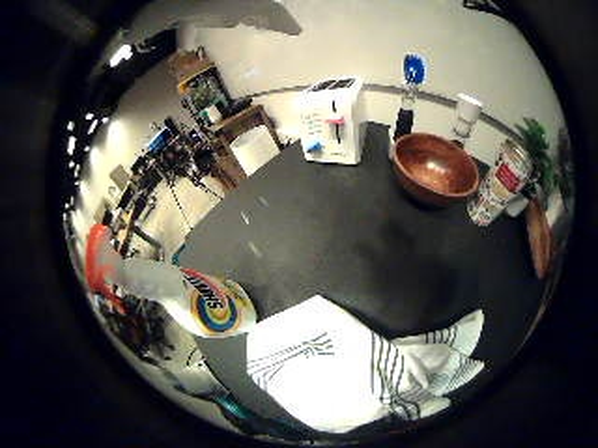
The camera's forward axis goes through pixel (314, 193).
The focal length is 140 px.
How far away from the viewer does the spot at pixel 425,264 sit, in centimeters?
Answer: It's about 18.3 centimeters away.
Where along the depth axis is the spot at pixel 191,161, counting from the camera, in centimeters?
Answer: Estimated at 215.6 centimeters.
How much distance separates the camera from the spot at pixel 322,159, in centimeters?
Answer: 38.3 centimeters.
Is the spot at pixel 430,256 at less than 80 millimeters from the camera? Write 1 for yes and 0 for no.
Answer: 0
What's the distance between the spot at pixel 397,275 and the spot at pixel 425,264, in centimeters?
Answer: That's roughly 5.6 centimeters.
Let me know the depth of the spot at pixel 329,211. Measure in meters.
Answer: Its depth is about 0.293 meters.
